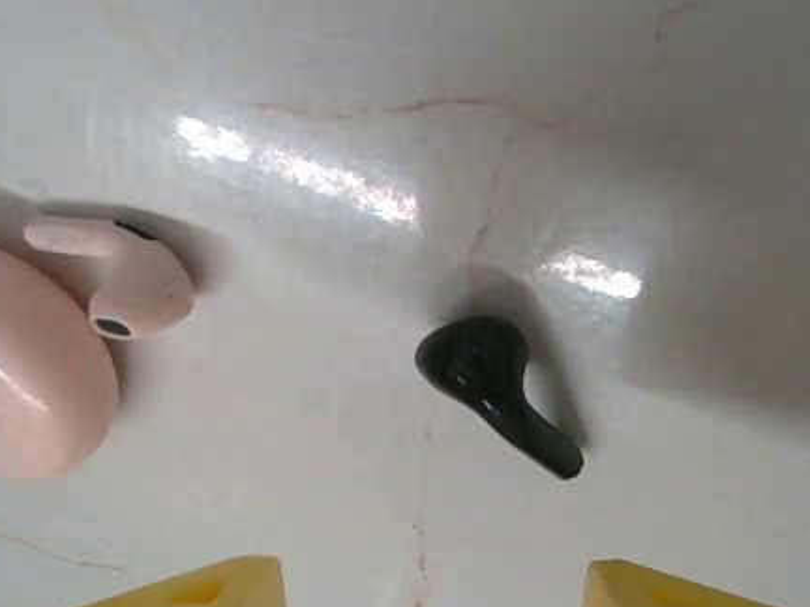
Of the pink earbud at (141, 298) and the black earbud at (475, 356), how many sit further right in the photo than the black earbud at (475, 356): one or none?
None
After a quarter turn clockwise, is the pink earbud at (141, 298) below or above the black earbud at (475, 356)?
Above
